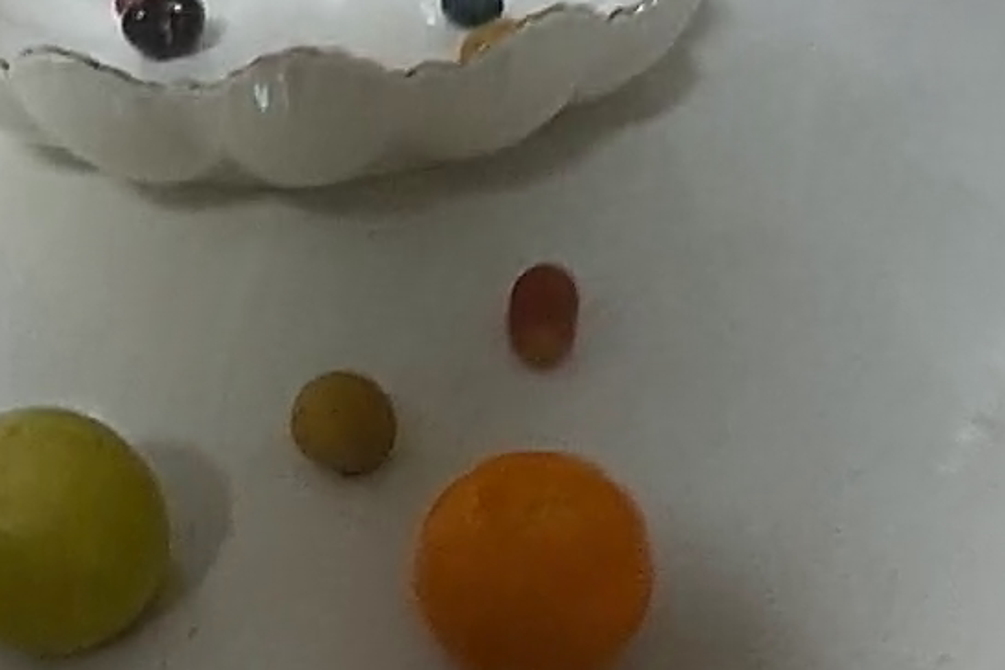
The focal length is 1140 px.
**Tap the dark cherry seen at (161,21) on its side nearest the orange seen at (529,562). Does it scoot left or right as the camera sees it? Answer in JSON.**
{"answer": "left"}

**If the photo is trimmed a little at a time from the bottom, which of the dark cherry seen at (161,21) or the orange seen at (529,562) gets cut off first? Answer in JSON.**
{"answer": "the orange"}

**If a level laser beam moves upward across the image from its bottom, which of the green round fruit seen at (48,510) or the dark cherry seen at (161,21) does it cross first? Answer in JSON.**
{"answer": "the green round fruit"}

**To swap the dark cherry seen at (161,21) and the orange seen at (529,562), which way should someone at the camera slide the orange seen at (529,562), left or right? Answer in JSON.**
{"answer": "left"}

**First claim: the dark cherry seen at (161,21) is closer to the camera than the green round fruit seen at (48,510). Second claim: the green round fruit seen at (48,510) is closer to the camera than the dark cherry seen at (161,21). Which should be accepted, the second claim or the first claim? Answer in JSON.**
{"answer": "the second claim"}

